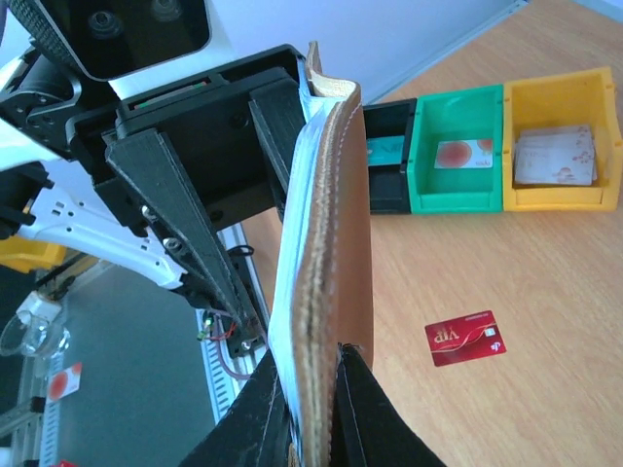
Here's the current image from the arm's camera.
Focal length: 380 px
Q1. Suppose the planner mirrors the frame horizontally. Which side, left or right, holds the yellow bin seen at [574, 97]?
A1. Left

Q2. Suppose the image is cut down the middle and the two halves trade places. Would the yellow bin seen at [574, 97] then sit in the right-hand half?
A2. No

